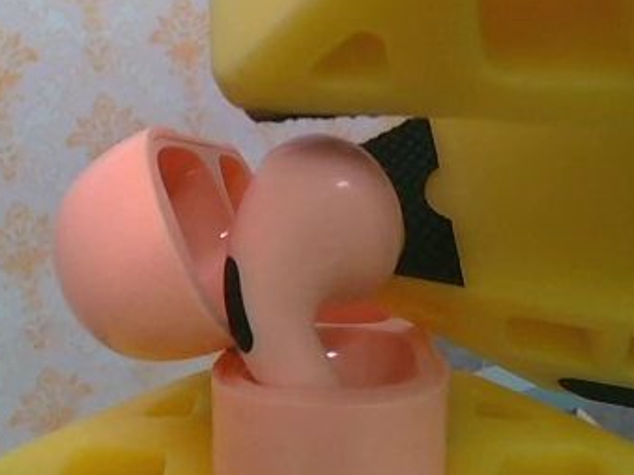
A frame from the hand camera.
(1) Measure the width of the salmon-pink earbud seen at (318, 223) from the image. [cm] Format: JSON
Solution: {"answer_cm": 1.3}
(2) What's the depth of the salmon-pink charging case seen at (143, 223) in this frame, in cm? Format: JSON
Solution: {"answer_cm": 5.7}
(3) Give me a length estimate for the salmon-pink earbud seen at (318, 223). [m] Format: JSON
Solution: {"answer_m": 0.021}
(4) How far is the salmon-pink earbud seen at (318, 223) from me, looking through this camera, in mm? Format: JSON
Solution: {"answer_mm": 58}
